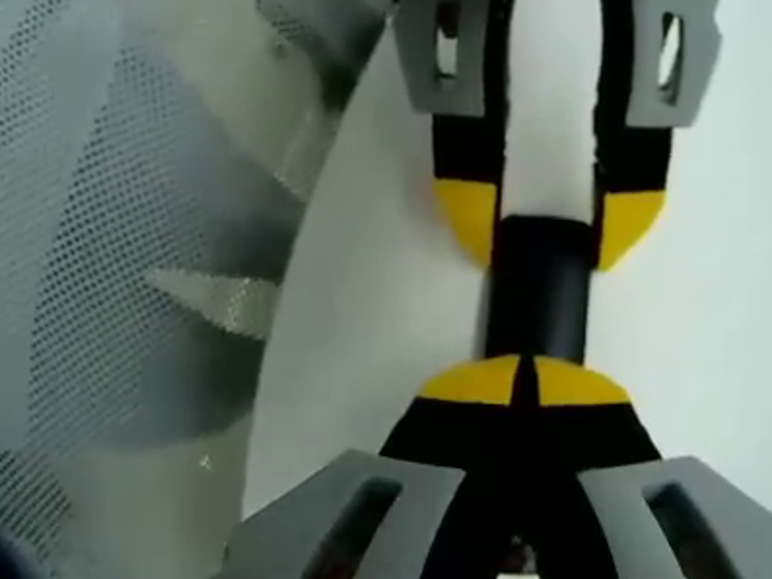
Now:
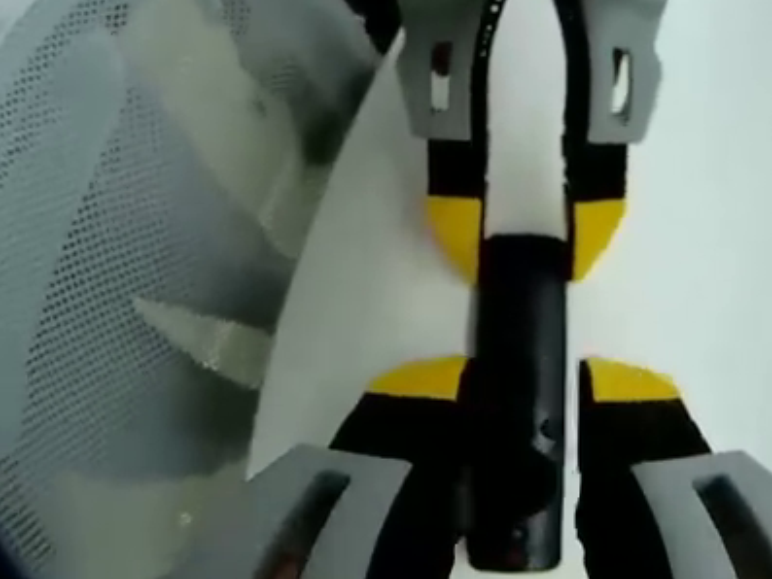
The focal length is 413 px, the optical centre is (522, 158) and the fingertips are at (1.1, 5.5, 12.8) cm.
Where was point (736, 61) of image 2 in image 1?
out of view
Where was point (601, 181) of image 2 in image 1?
[639, 171]
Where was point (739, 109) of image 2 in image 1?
out of view
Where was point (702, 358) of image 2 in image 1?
[724, 363]
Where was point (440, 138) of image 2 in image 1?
[447, 114]
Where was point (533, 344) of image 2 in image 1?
[549, 334]
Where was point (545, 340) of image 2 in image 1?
[563, 331]
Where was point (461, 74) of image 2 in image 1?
[473, 37]
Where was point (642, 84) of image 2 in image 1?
[696, 57]
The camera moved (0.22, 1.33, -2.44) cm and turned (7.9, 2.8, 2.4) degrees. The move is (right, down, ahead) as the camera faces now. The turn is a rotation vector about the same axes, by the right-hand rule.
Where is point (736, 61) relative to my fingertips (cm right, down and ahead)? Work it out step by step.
In image 1: out of view, so can't triangulate
Estimated depth ≈ 28.7 cm
Right of the camera ≈ 16.8 cm
Down from the camera ≈ -7.7 cm
Offset = (right, down, depth) - fingertips = (16.8, -7.7, 28.7) - (1.1, 5.5, 12.8) = (15.7, -13.2, 15.9) cm
Between the fingers? no
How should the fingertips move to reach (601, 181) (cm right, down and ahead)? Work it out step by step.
In image 1: (639, 171)
Lens distortion: small
Without the rotation = (639, 171) rotated by (-7.9, -2.8, -2.4) degrees = (620, 224)
Parallax in y = 224 - 181 = 43 px
Pixels from centre = 224 - 158 = 66 px
Depth = (focal length * move down - pixels from centre * move ahead) / parallax = (413 * 1.33 - 66 * (-2.44)) / 43 = (549.29 - (-161.04)) / 43 = 710.33 / 43 = 16.5 cm
Right of the camera = (x - centre x) * depth / focal length = (601 - 522) * 16.5 / 413 = 3.2 cm
Down from the camera = (y - centre y) * depth / focal length = (181 - 158) * 16.5 / 413 = 0.9 cm
Offset = (right, down, depth) - fingertips = (3.2, 0.9, 16.5) - (1.1, 5.5, 12.8) = (2.1, -4.6, 3.7) cm
Between the fingers? no
